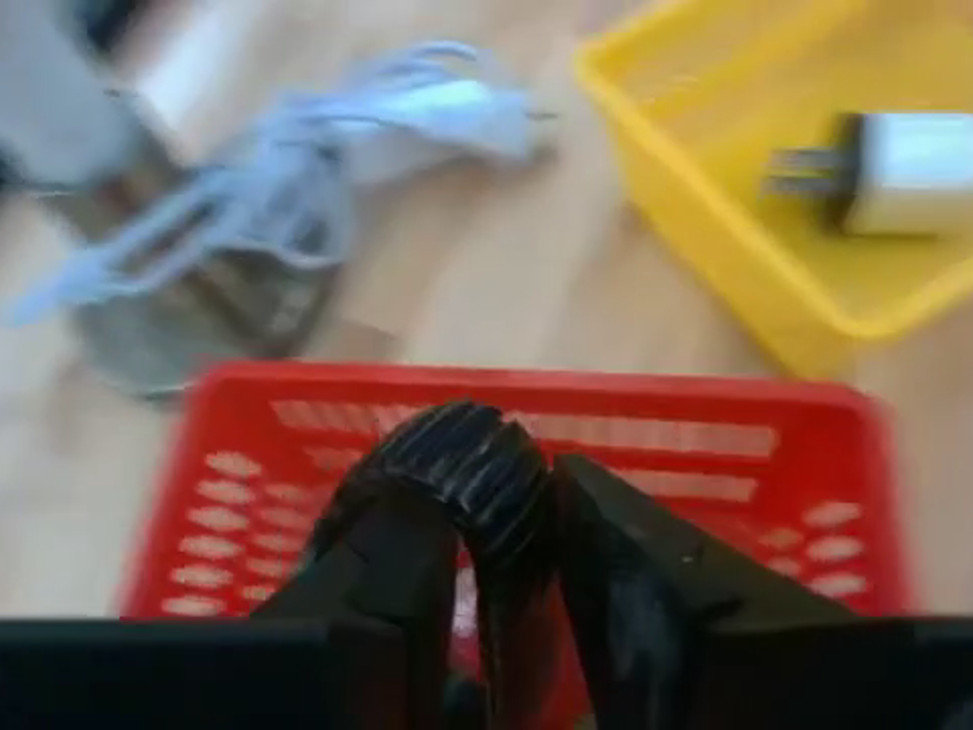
In the photo, the red slotted plastic basket near 757,453 is found to the right of the gripper.
To be level with the red slotted plastic basket near 757,453, the gripper must still advance 31 mm.
